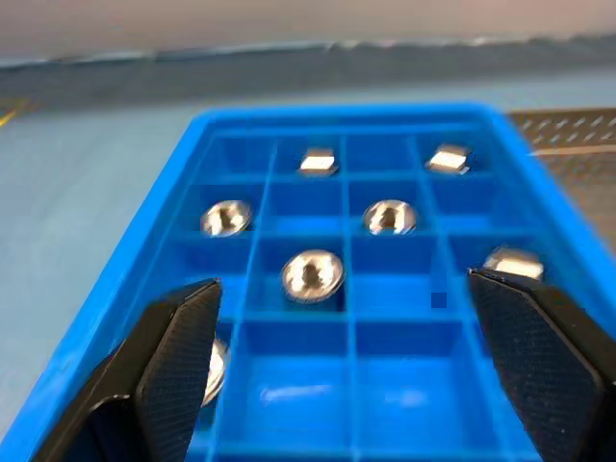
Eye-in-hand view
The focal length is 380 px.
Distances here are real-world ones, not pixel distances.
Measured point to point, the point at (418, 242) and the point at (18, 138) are 45 centimeters apart.
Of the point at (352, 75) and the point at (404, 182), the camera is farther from the point at (352, 75).
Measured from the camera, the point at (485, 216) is 26 centimeters away.
